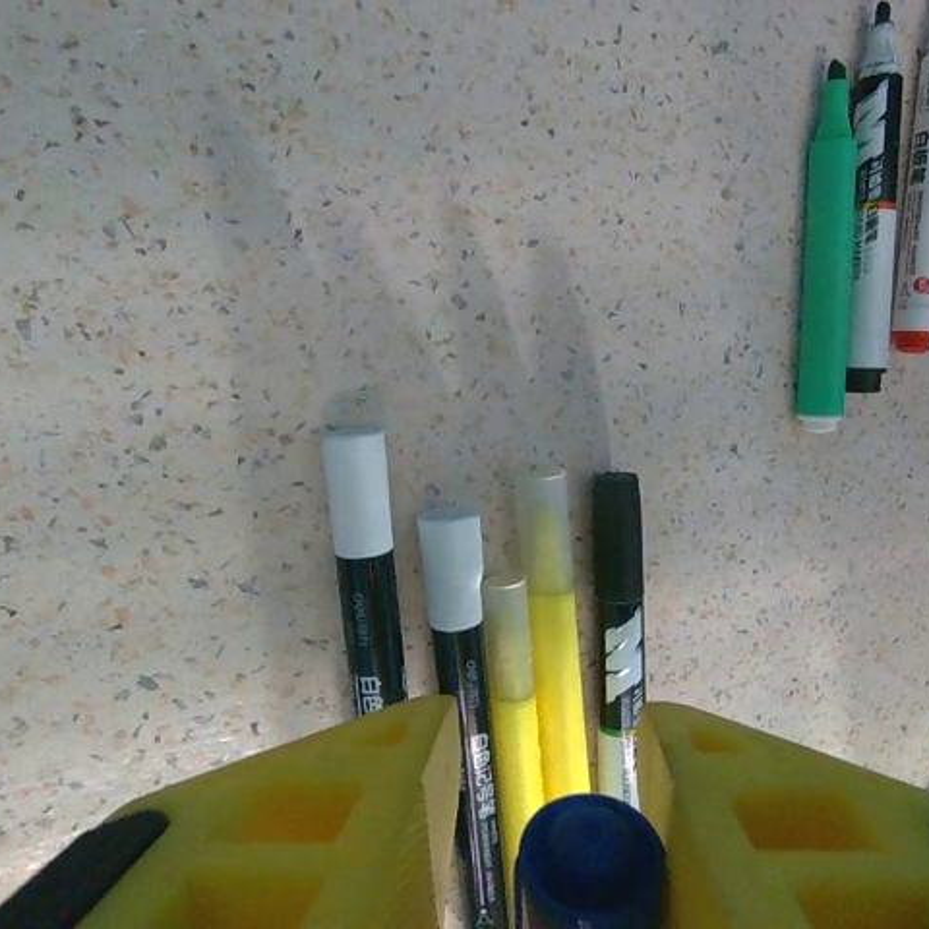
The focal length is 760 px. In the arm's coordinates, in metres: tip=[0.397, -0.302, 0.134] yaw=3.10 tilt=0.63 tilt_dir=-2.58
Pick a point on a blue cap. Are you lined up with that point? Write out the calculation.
Blue cap: pixel (587, 866)
Going straight down, the gripper lands at: (546, 740)
Gap right in the picture: about -0.006 m (measured in the arm's xy plane; from this camera angle, the point appears right of the landing spot)
Gap up in the picture: about -0.004 m
Picture right, in the arm's axes = (cos(yaw), sin(yaw)) = (cos(3.10), sin(3.10)) = (-0.999, 0.042)
Picture up, in the arm's axes = (-sin(yaw), cos(yaw)) = (-0.042, -0.999)
Move = gap right * picture right + gap up * picture up = -0.006 * (-0.999, 0.042) + (-0.004) * (-0.042, -0.999) = (0.006, 0.004) m
New position = tip + move = (0.397, -0.302) + (0.006, 0.004) = (0.403, -0.298) m
Distance to move = sqrt(0.006^2 + 0.004^2) = 0.007 m
Lined up (within 0.02 m)? 0.007 < 0.02, so yes
